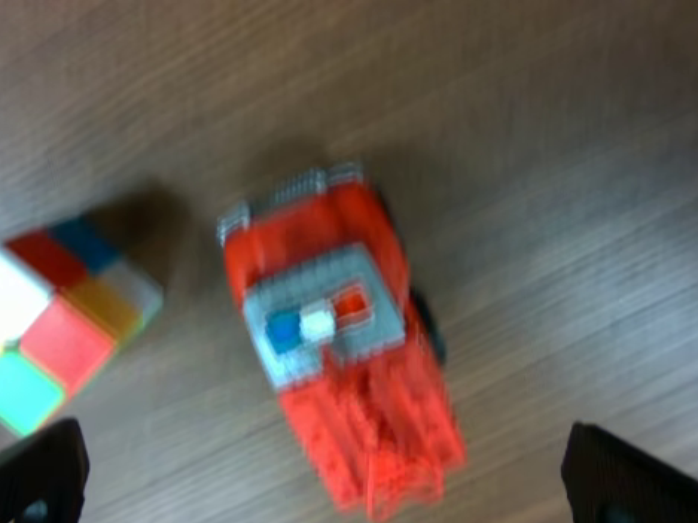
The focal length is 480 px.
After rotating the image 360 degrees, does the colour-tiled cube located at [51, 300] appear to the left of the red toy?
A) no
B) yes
B
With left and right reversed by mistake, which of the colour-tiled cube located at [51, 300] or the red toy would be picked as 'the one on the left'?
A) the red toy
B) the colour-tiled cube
A
